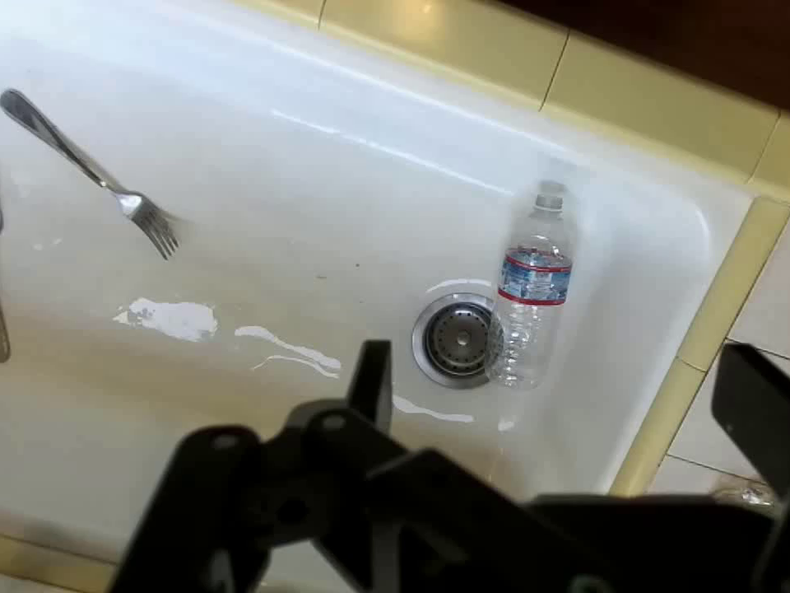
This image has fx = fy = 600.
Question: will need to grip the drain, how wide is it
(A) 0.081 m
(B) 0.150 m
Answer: (A)

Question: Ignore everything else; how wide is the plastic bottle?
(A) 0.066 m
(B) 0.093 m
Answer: (A)

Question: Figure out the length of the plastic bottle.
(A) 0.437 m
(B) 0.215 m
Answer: (B)

